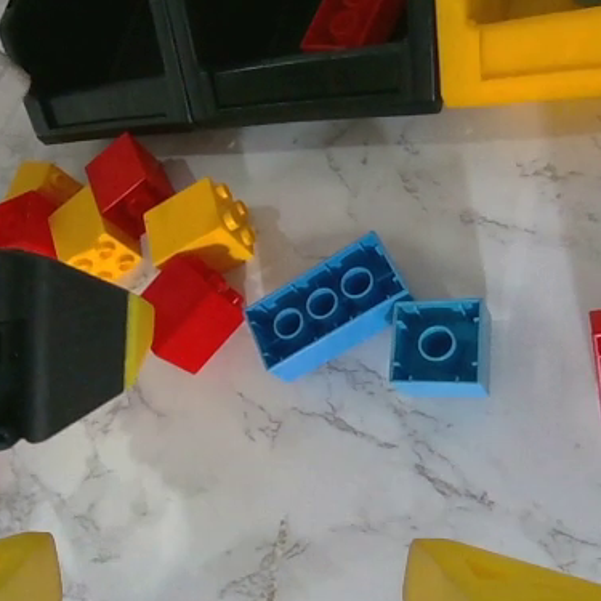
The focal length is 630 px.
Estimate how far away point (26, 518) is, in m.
0.323
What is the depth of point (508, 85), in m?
0.230
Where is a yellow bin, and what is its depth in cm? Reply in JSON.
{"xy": [520, 40], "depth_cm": 22.3}
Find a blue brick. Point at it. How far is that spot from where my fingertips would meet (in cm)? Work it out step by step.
Where the fingertips would meet: pixel (232, 569), depth ≈ 9.3 cm
Blue brick: pixel (337, 305), depth ≈ 24.8 cm
Ahead = object depth - fingertip depth = 24.8 - 9.3 = 15.5 cm
Right of the fingertips ≈ 4.2 cm
Down from the fingertips ≈ -4.4 cm
Total distance = √(ahead² + right² + down²) = √(15.5² + 4.2² + (-4.4)²) = 16.7 cm
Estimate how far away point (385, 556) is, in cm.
22.9
